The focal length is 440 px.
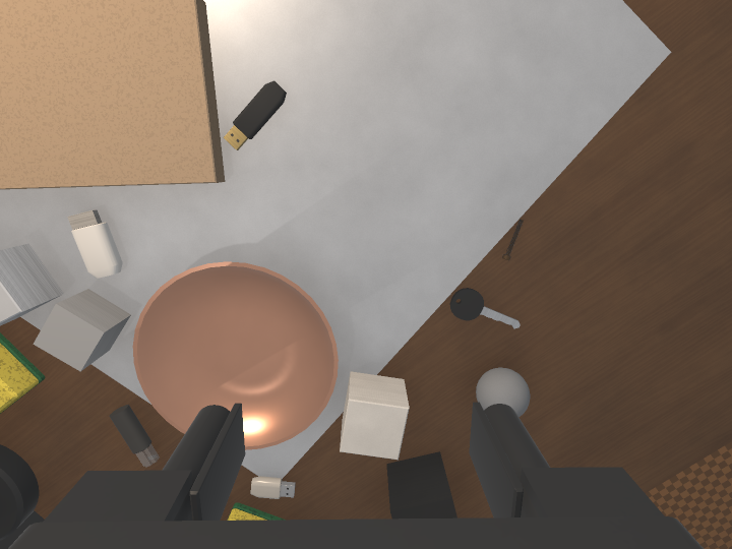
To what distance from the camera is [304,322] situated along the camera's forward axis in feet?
1.09

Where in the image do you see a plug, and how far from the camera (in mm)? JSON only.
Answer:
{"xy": [96, 244], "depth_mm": 312}

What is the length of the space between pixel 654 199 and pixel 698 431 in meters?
0.21

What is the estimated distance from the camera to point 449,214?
1.055 ft

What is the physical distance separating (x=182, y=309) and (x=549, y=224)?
0.28 m

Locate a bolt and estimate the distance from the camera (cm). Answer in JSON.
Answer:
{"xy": [511, 243], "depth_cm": 32.3}

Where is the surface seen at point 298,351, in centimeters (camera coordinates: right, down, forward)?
(-5.3, 6.0, 34.3)

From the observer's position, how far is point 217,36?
29.1cm

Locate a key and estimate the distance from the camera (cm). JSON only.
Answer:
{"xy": [476, 307], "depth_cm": 33.7}

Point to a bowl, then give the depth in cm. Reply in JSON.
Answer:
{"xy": [236, 351], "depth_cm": 34.3}

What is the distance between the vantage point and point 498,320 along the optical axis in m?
0.34

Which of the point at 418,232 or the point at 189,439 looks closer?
the point at 189,439

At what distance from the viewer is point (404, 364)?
352 mm

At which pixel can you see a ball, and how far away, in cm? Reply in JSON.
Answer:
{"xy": [503, 389], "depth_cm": 31.9}

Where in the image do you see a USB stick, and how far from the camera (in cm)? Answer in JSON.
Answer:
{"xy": [255, 114], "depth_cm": 29.6}

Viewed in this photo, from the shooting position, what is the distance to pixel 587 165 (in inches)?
12.36

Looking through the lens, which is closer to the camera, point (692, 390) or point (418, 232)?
point (418, 232)

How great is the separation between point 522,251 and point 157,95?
10.84 inches

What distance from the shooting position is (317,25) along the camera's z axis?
290mm

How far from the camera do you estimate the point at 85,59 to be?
27.6cm

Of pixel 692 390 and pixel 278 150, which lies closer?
pixel 278 150

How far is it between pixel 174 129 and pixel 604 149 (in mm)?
297

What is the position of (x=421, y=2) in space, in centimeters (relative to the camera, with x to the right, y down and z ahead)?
(3.6, -17.9, 28.7)
